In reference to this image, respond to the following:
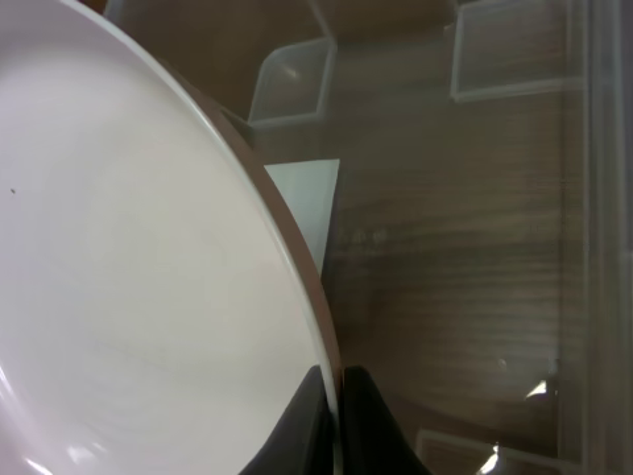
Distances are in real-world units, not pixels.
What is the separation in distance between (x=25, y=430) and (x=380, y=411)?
0.541ft

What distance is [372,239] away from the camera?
0.281 meters

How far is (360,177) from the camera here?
302 mm

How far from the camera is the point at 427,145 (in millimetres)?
283

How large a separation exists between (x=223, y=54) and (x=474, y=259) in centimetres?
33.1

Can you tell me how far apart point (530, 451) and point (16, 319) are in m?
0.229

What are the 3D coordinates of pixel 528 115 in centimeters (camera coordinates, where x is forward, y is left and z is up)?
(25.6, -13.0, 7.5)

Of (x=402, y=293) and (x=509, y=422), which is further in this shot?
(x=402, y=293)

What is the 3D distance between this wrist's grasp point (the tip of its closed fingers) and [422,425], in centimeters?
16.0

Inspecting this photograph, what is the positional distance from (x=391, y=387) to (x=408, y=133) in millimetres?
167

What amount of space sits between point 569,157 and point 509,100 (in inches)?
2.14

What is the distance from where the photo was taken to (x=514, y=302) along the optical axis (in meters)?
0.226

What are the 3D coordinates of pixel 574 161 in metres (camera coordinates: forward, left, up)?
(0.234, -0.145, 0.043)

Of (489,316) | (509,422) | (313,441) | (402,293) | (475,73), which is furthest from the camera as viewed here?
(475,73)

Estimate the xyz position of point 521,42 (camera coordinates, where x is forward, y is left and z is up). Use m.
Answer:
(0.273, -0.135, 0.128)

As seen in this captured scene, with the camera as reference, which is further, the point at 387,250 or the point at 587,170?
the point at 387,250

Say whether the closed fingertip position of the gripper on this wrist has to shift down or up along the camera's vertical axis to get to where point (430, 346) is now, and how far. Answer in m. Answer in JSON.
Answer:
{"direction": "down", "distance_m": 0.027}

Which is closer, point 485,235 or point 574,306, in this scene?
point 574,306

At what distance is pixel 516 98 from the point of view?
0.863ft

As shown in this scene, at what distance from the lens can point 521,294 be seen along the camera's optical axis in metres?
0.225

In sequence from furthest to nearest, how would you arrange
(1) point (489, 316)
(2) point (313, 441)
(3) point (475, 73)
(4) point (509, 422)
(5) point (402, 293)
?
(3) point (475, 73)
(5) point (402, 293)
(1) point (489, 316)
(4) point (509, 422)
(2) point (313, 441)

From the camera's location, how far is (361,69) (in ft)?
1.096

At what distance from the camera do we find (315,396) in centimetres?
7.7

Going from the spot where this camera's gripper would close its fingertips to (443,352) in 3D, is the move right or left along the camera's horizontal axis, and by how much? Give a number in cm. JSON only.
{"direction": "right", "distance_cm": 6.8}

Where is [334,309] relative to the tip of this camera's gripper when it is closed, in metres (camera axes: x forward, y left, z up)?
(0.184, -0.008, -0.012)

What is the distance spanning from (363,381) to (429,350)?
6.73 inches

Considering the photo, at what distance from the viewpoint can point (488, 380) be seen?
220 mm
